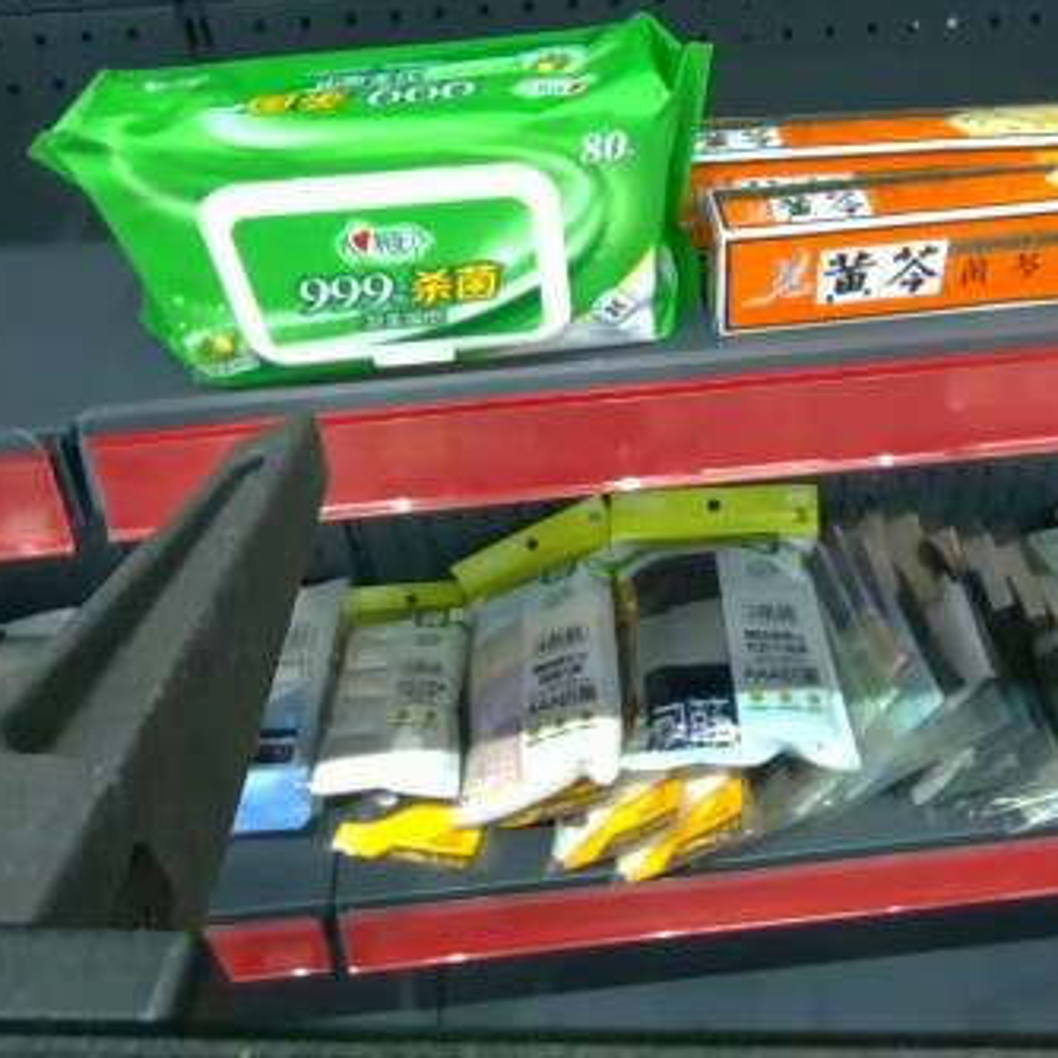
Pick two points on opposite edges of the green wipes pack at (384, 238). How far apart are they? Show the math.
True span ≈ 11.5 cm
Edges: (365, 51), (397, 366)
Span in the image = sqrt((397 - 365)^2 + (366 - 51)^2) = 317 px
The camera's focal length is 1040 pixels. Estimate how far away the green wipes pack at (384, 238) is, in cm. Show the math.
Distance from the camera = focal length * true span / span in the image = 1040 * 11.5 / 317 = 37.7 cm
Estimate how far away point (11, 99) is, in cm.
58.7
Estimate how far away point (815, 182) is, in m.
0.42
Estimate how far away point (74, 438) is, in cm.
39.9
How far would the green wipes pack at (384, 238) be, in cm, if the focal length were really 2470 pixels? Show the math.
Distance from the camera = focal length * true span / span in the image = 2470 * 11.5 / 317 = 89.6 cm
